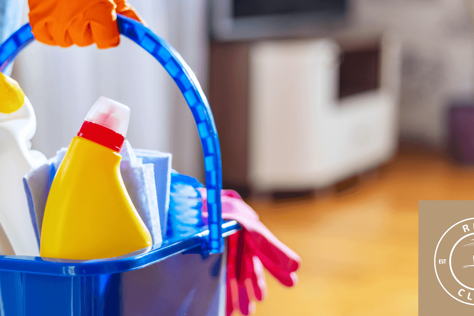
> Find the depth of the white cleaning cloth at (141, 190).
0.991 meters.
> camera to the yellow cleaning bottle at (93, 193) distance pls
0.923 meters.
> Find the distance between the pink rubber glove at (253, 257) and the camera.
1.117 meters.
> For this image, determine the depth of the white plastic bottle at (10, 163).
1.016 meters.
> Tell me if the surface at (37, 14) is beyond 2 meters from the camera.
Nope.
> Can you tell how far the surface at (176, 203) is from the camera?
1.094 meters.
> Which is nearer to the camera, would you say: the surface at (267, 22) or the surface at (104, 189)?
The surface at (104, 189).
